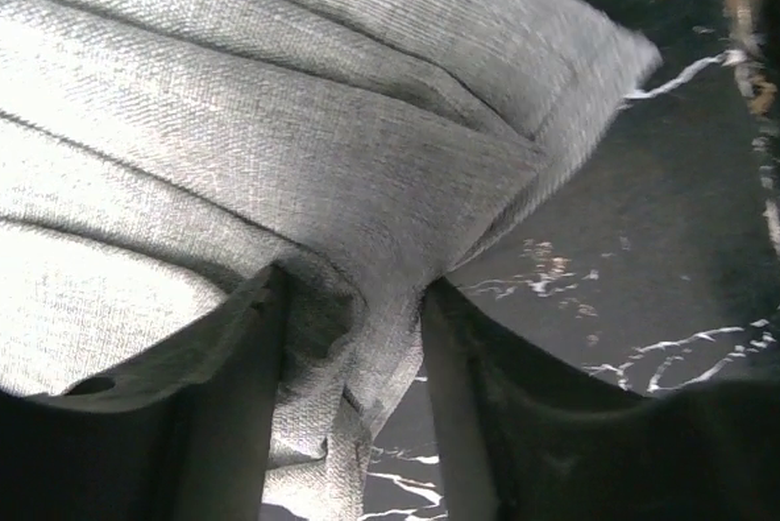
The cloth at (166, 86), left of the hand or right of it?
Left, as far as I can tell.
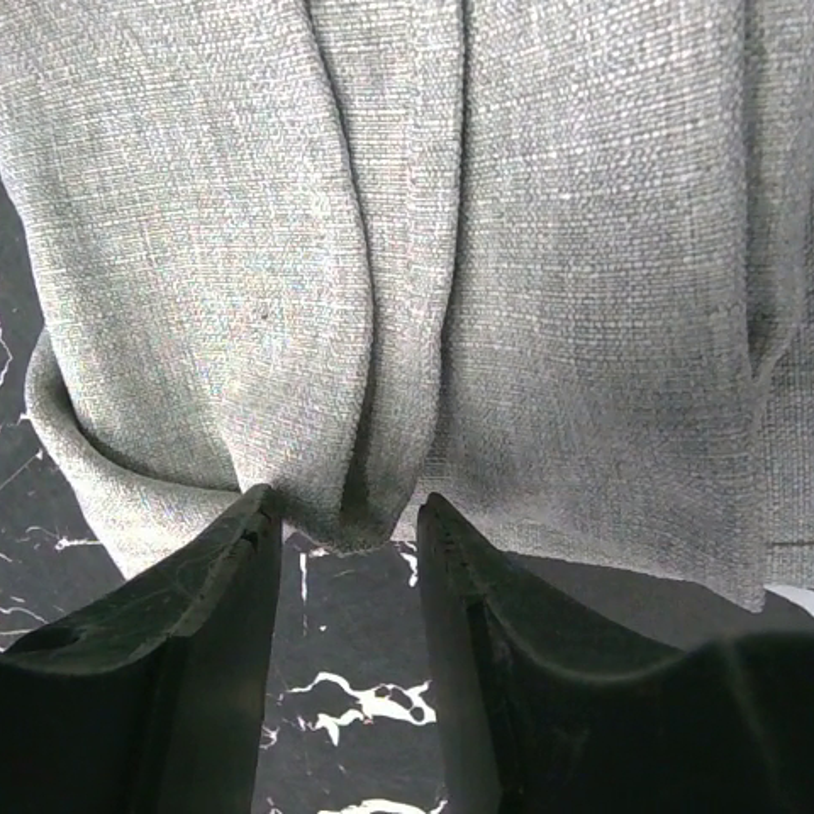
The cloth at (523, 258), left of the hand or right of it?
Right, as far as I can tell.
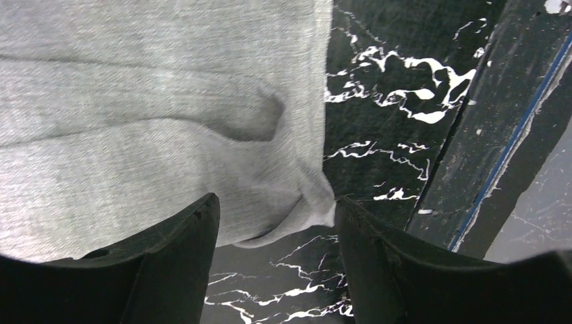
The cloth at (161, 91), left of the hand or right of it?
Left, as far as I can tell.
